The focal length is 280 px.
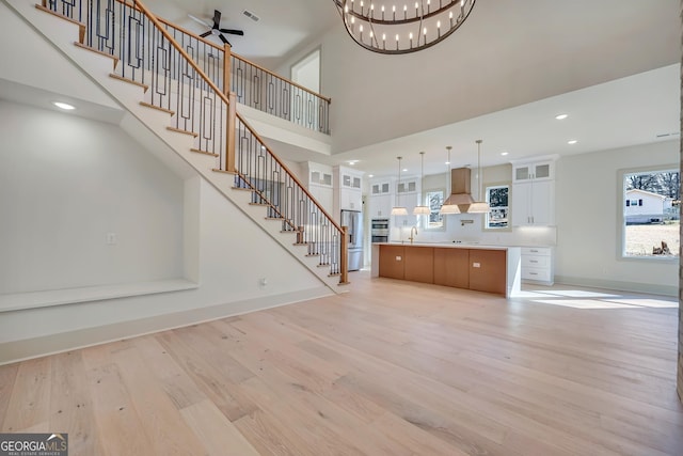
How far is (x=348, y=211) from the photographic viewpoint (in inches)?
295

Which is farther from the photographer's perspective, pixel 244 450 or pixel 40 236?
pixel 40 236

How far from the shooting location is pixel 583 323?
3461mm

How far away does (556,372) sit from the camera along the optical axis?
7.36 feet

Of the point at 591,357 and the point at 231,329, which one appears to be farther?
the point at 231,329

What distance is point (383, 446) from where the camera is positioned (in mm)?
1459

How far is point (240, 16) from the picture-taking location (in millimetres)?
5801

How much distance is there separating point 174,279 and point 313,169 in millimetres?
4030

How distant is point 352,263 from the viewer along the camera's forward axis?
772cm

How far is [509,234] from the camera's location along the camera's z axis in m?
6.95

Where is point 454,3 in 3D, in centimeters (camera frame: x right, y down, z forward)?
(83, -166, 206)

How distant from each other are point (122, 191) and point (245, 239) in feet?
5.38

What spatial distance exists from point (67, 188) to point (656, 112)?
7.69 meters

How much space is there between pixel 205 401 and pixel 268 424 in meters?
0.51

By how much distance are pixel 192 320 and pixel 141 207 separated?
1.67m

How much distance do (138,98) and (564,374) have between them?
4.74 metres

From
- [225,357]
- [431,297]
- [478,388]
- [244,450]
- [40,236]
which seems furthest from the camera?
[431,297]

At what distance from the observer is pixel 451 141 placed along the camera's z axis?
205 inches

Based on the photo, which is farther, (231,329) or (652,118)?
(652,118)

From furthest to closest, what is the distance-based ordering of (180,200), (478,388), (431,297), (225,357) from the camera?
1. (431,297)
2. (180,200)
3. (225,357)
4. (478,388)

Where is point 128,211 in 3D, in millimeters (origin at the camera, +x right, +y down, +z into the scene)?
(-2747, -207, 3596)

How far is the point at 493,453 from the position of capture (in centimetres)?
142

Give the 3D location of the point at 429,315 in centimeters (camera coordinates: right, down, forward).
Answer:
(118, 118, 374)
